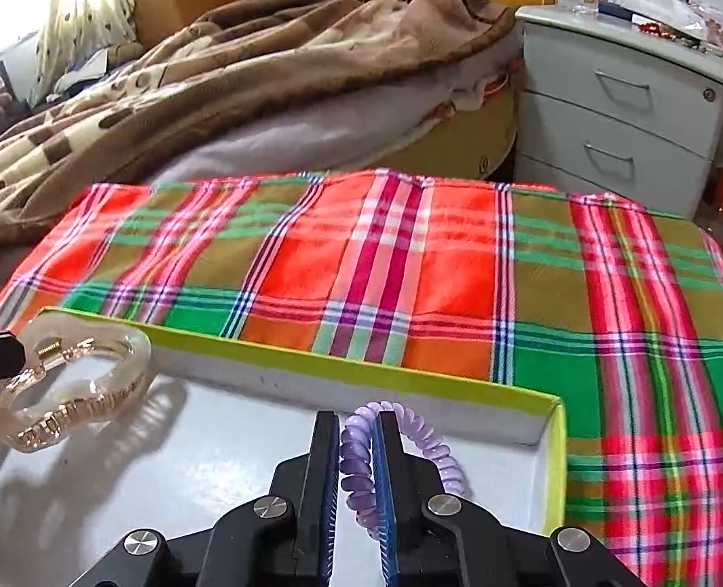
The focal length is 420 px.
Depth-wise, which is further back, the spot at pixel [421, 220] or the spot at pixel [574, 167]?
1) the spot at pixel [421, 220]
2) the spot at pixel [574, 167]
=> 2
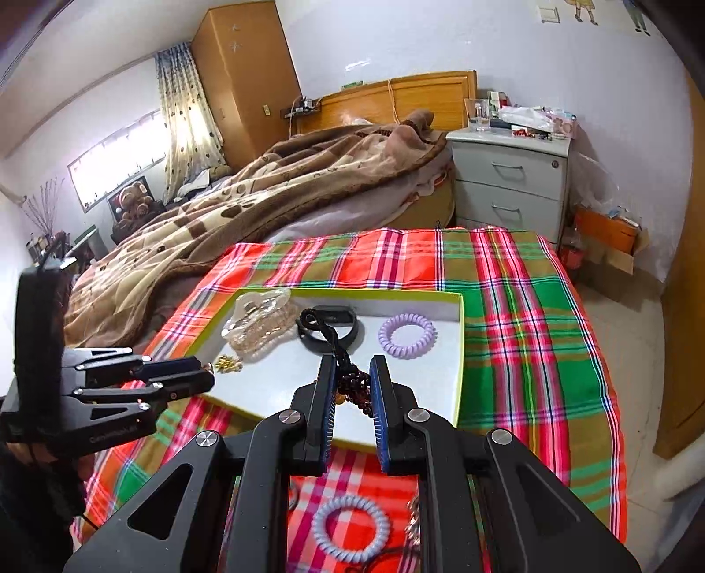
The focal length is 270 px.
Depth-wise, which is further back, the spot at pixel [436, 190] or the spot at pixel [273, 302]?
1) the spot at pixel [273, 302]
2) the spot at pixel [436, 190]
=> 2
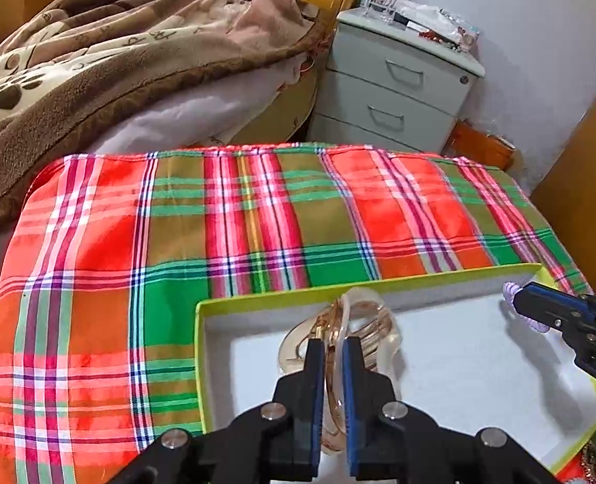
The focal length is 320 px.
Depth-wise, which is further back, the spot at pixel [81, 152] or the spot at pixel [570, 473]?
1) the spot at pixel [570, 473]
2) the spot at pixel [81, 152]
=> 2
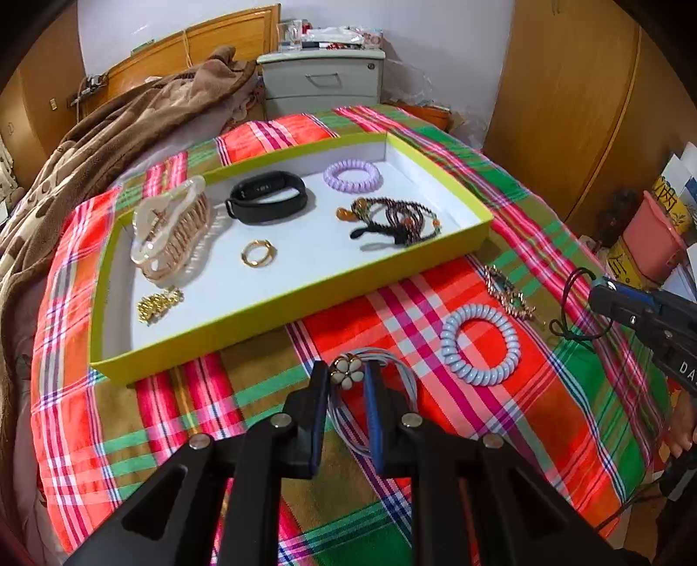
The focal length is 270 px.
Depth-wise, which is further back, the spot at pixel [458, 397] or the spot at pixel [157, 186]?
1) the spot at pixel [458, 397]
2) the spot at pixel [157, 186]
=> 2
